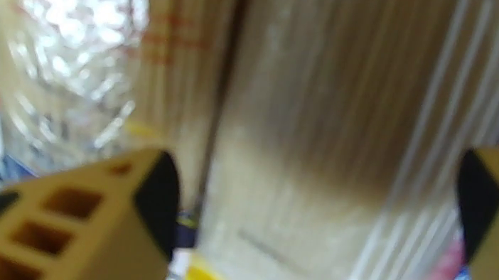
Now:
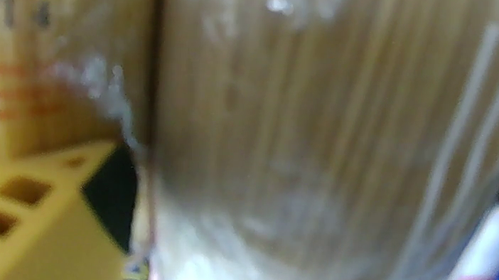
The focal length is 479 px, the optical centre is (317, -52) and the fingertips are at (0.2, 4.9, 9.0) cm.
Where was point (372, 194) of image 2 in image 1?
[383, 112]
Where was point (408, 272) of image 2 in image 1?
[399, 199]
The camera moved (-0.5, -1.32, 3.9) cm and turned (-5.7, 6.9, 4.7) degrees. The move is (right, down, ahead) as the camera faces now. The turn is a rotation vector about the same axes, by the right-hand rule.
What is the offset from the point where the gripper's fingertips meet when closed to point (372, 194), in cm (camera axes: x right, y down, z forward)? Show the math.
In image 1: (383, 112)
Lens distortion: too large to triangulate
Estimated depth ~ 7.1 cm
Right of the camera ~ 0.9 cm
Down from the camera ~ 4.1 cm
From the fingertips = (right, down, depth) - fingertips = (0.9, 4.1, 7.1) - (0.2, 4.9, 9.0) = (0.7, -0.8, -1.9) cm
Between the fingers? maybe
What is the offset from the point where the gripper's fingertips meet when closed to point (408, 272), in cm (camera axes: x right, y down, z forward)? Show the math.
In image 1: (399, 199)
Lens distortion: too large to triangulate
Estimated depth ~ 7.4 cm
Right of the camera ~ 1.8 cm
Down from the camera ~ 6.3 cm
From the fingertips = (right, down, depth) - fingertips = (1.8, 6.3, 7.4) - (0.2, 4.9, 9.0) = (1.6, 1.4, -1.6) cm
Between the fingers? yes
